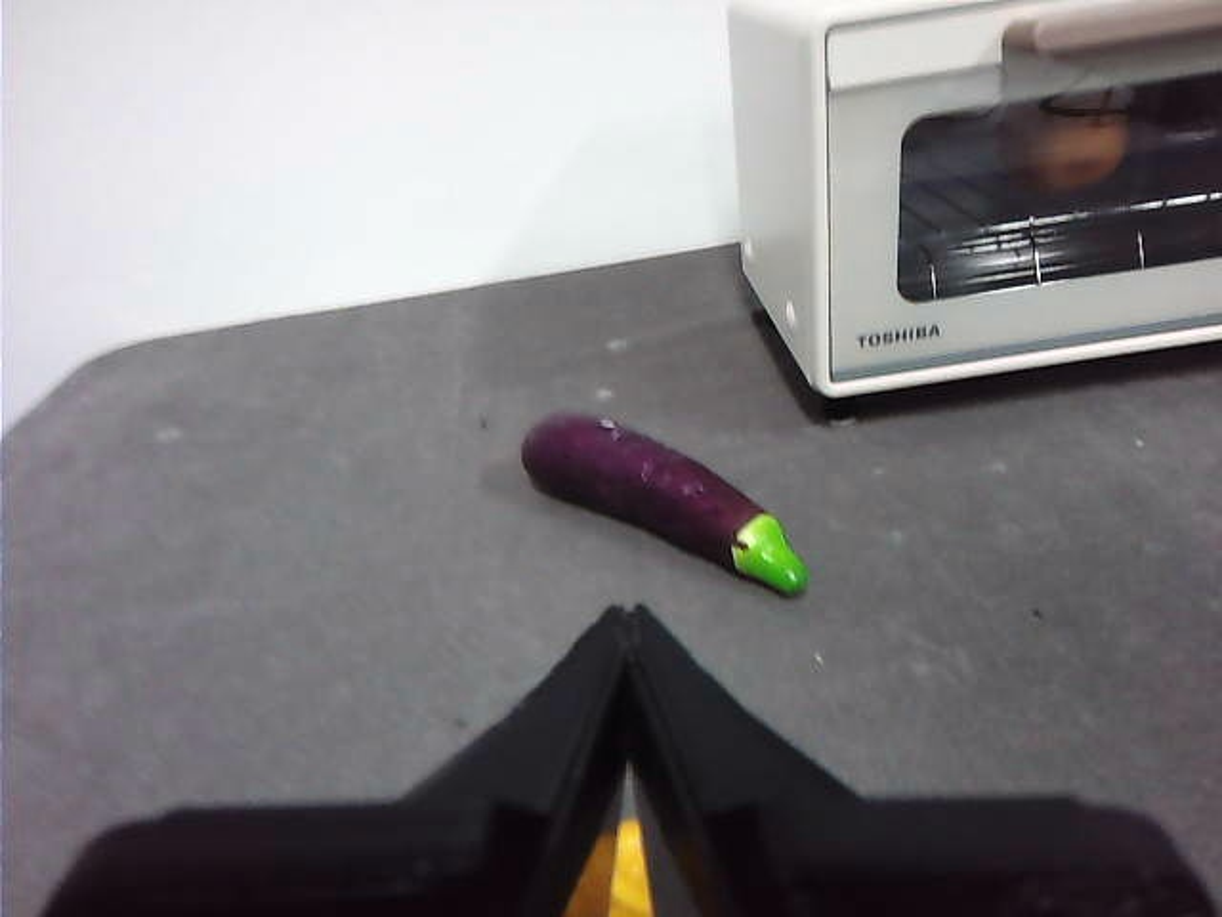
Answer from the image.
If a vertical line is drawn on the image halfway between the oven near (785, 190) and the potato near (1079, 144), is the oven near (785, 190) to its left or right?
=> left
Turn the picture a quarter turn clockwise: would the eggplant near (659, 495) be above or below the potato near (1079, 144)?
=> above
If rows were numbered upward starting from the bottom edge, which of the potato near (1079, 144) or the eggplant near (659, 495) would be in a higher-numbered row?
=> the potato
If you scatter-plot the objects' pixel coordinates on matplotlib's default y-up axes without inverting them, which of the oven near (785, 190) or the eggplant near (659, 495) is plotted higher?
=> the eggplant
